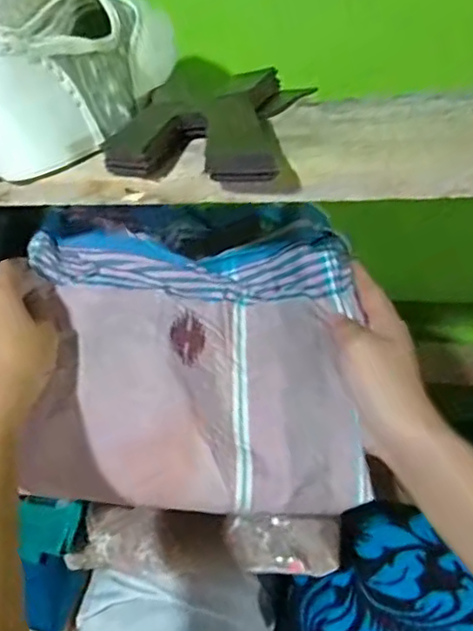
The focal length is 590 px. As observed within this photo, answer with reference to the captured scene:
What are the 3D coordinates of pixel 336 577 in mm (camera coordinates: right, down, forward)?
(82, 217, 471)

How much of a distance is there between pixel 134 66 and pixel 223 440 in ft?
0.92

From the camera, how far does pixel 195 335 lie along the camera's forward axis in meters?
0.40

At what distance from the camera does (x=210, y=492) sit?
35.5 centimetres

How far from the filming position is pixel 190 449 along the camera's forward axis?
14.07 inches

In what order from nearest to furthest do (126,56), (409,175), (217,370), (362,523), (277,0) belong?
(409,175)
(217,370)
(126,56)
(362,523)
(277,0)

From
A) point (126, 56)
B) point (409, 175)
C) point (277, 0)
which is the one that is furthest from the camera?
point (277, 0)

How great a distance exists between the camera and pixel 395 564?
1.526 feet

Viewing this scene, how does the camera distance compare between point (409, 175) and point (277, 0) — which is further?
point (277, 0)

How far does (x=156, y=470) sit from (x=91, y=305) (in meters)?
0.12

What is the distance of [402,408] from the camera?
34.4cm

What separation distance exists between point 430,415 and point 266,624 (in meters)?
0.27

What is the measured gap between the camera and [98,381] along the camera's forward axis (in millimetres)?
363

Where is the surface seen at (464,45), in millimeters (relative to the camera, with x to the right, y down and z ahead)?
(212, -249, 592)

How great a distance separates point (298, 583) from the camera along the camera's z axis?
0.49 m

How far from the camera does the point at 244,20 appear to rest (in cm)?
75.9

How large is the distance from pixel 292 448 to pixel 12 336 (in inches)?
7.17

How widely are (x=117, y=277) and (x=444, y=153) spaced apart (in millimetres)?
224

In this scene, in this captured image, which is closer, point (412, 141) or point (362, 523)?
point (412, 141)

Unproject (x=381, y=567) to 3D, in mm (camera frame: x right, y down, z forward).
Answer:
(117, 206, 467)

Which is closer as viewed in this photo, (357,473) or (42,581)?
(357,473)

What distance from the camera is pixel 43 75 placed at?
341 millimetres

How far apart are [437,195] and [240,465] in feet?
0.62
